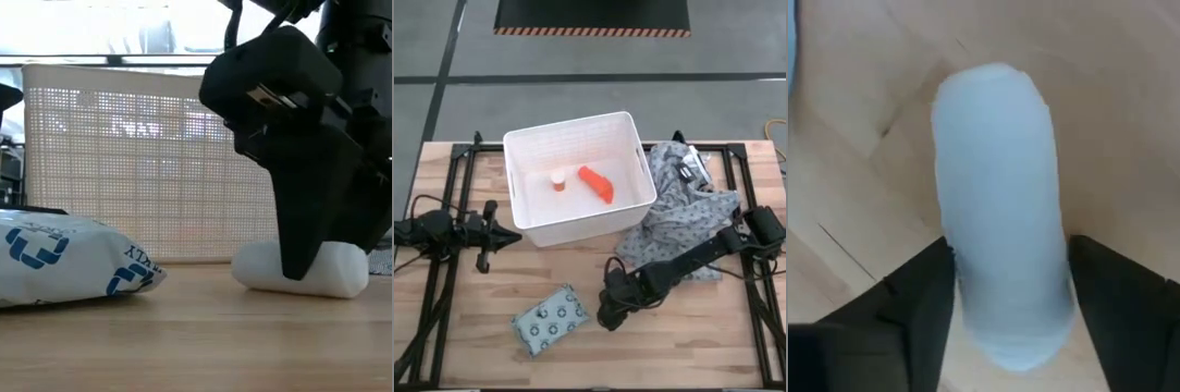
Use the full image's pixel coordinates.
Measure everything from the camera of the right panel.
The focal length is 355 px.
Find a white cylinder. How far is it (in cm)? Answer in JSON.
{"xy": [1001, 196], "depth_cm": 9.2}
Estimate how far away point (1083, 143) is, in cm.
10.3
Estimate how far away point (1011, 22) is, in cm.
9.9
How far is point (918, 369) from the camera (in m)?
0.065
